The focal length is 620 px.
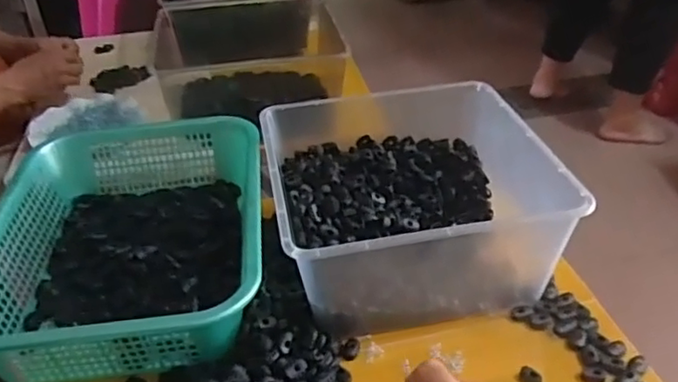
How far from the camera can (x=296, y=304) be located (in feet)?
2.080

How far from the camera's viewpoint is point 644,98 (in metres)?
1.936

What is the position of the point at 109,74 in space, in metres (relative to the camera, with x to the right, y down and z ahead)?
(-0.443, -0.224, 1.191)

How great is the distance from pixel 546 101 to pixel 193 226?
5.099 feet

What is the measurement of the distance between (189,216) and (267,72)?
17.38 inches

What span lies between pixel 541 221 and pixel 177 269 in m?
0.434

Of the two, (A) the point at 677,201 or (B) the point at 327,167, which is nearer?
(B) the point at 327,167

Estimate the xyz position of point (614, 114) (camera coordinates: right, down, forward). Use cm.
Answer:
(82.5, -22.8, 184.8)

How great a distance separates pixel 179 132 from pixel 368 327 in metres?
0.413

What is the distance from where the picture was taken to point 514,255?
724 mm

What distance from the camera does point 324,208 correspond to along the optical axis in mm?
699

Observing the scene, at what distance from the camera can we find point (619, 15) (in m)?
1.792

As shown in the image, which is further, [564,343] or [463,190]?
[463,190]

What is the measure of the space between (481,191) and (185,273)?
0.380 m

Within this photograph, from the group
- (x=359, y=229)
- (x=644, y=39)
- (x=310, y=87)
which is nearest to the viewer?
(x=359, y=229)

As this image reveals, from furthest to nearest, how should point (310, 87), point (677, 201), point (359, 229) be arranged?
point (677, 201)
point (310, 87)
point (359, 229)

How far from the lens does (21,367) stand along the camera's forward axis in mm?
579

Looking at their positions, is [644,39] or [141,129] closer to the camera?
[141,129]

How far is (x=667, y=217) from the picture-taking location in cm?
148.2

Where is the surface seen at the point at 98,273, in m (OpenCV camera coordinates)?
(-0.278, 0.095, 0.714)

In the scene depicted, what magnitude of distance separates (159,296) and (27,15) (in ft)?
6.786

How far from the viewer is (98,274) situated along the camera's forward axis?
713 millimetres

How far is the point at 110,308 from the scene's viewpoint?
675 mm
